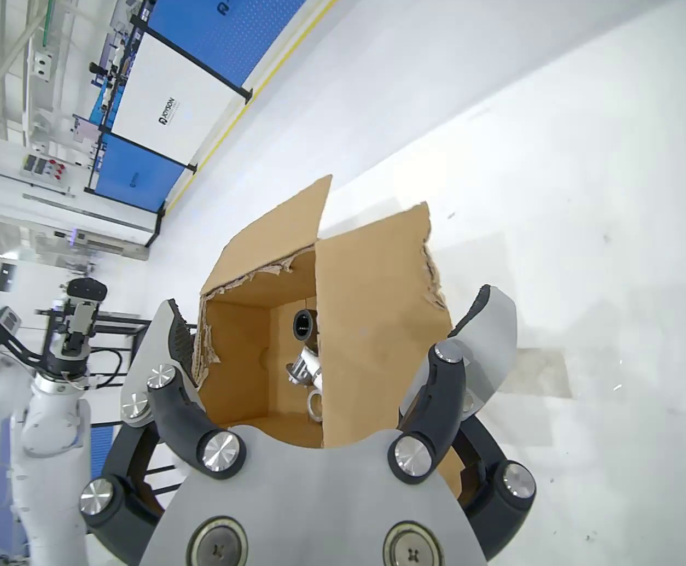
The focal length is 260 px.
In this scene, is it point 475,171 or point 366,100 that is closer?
point 475,171

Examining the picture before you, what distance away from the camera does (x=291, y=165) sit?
190.7 centimetres

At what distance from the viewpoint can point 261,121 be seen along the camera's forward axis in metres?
2.411

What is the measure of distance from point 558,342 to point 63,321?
69.1 centimetres

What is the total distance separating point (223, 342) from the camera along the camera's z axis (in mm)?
478

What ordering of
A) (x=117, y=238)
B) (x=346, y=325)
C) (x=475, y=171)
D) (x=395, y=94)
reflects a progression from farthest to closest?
(x=117, y=238) → (x=395, y=94) → (x=475, y=171) → (x=346, y=325)

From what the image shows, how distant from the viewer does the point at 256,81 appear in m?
2.518

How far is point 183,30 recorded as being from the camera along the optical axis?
1973 millimetres

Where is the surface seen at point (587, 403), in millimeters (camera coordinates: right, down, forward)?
(228, 114, 244)

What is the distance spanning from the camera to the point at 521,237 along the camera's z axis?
304mm

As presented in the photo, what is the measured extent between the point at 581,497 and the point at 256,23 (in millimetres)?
3157

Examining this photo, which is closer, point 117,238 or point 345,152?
point 345,152

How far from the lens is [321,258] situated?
28.2 centimetres

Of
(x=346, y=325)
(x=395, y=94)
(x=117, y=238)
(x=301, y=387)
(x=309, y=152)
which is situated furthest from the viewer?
(x=117, y=238)

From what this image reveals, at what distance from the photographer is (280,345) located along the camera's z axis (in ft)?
1.761

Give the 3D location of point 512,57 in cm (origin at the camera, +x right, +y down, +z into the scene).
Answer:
(66.9, -88.4, 97.1)

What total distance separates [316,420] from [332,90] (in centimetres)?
202.7

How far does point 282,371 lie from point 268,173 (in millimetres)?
1980

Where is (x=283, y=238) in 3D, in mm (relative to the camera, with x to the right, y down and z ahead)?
(-82, -57, 337)

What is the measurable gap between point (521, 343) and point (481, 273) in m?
0.089

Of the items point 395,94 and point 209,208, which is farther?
point 209,208

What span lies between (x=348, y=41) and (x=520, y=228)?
2.144m

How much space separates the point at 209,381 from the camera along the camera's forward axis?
17.46 inches
